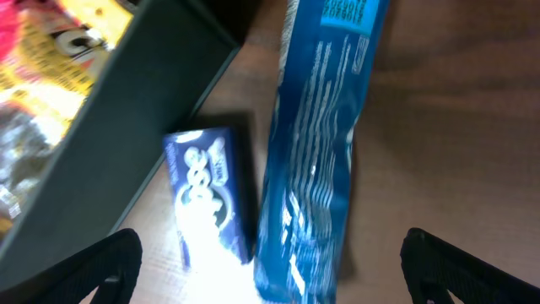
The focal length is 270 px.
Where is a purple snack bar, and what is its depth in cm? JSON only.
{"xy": [199, 150], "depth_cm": 14.2}
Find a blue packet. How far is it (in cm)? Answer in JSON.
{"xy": [332, 28], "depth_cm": 10.6}
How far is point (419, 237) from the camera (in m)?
0.086
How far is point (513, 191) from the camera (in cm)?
14.3
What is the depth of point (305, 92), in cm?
11.1
